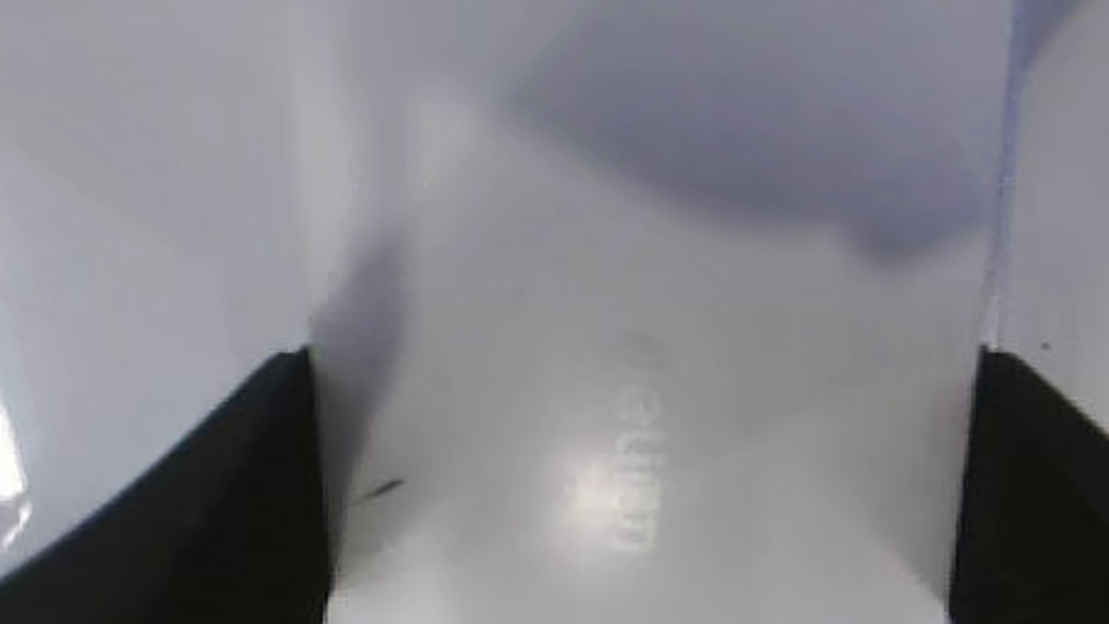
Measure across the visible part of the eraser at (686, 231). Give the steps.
Real size ≈ 5.5 cm
Edges: (351, 231), (989, 231)
Apparent size = 989 - 351 = 638 px
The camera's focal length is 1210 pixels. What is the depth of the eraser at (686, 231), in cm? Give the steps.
Depth = focal length * real size / apparent size = 1210 * 5.5 / 638 = 10.4 cm
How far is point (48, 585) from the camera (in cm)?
7.9
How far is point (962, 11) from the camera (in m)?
0.098
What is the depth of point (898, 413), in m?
0.109
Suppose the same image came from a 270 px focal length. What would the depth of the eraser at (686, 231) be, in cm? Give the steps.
Depth = focal length * real size / apparent size = 270 * 5.5 / 638 = 2.3 cm
